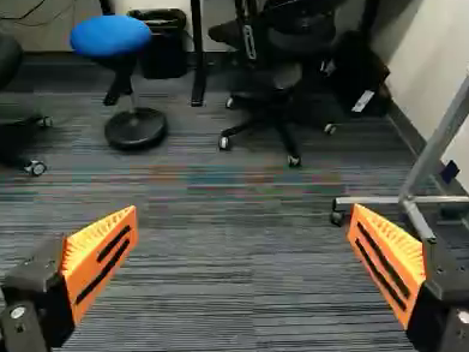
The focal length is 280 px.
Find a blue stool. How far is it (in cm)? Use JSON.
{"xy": [112, 40], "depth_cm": 108.9}
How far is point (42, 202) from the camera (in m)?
1.217
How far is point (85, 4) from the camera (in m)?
1.919
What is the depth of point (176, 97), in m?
1.878
